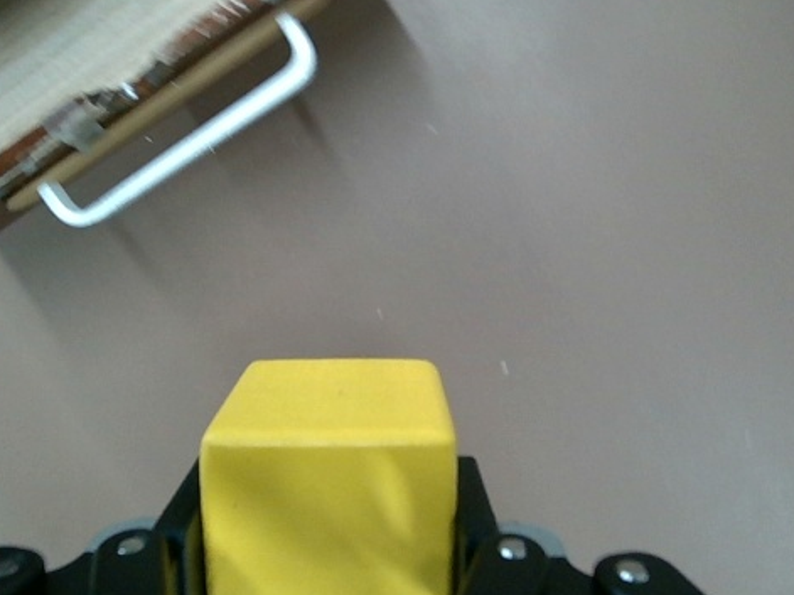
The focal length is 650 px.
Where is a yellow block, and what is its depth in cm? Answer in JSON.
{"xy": [326, 454], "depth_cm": 13.5}
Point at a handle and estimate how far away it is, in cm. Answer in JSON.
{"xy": [292, 78], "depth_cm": 32.6}
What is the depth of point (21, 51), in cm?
37.3
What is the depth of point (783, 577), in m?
0.499
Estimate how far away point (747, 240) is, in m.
0.474
